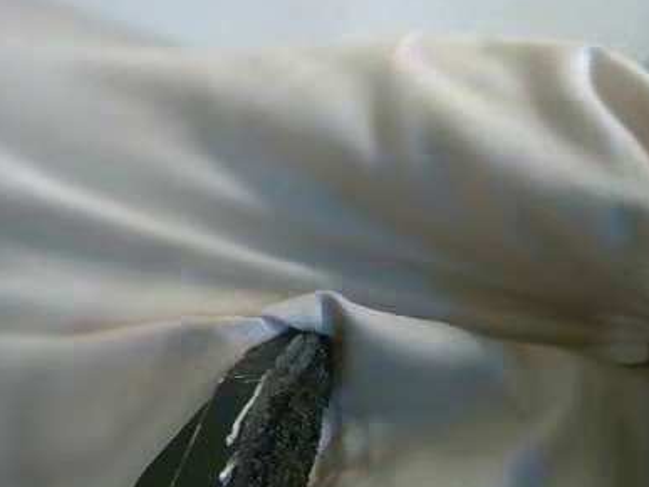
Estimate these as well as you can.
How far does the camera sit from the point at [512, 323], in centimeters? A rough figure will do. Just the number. 11
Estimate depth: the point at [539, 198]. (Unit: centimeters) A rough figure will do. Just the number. 10
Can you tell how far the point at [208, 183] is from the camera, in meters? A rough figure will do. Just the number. 0.13
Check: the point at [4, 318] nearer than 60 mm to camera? no
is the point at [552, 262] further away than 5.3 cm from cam yes
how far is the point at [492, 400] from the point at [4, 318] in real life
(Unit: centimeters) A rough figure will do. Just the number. 9
